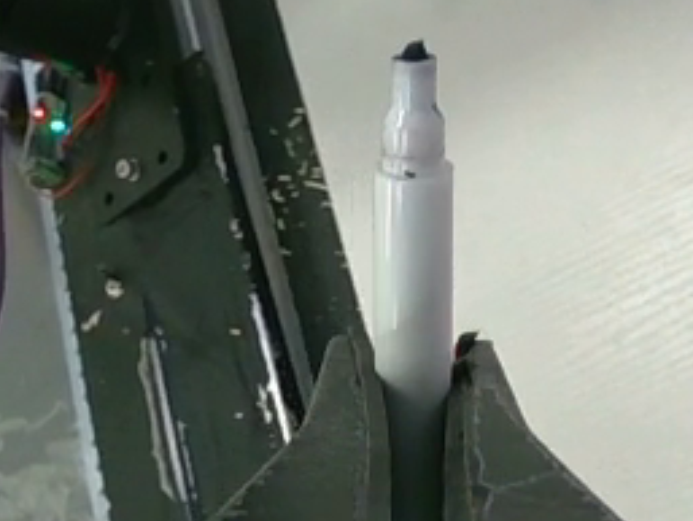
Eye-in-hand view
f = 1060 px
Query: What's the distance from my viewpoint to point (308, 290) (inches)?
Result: ~16.5 in
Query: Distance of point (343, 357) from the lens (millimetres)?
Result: ~130 mm
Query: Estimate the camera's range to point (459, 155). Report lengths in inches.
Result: ~14.3 in
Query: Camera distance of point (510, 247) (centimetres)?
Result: ~34.5 cm
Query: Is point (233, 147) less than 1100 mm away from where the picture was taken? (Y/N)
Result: Y
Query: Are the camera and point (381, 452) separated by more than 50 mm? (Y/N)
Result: Y
